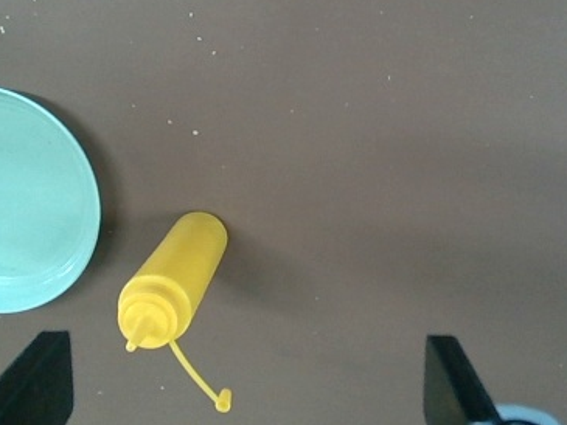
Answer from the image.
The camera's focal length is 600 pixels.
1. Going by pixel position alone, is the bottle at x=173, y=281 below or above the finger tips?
above
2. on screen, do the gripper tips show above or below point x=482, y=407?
above
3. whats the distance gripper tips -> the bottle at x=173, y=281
23.6 centimetres
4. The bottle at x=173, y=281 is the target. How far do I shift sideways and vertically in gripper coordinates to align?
6.5 centimetres to the left / 6.4 centimetres down
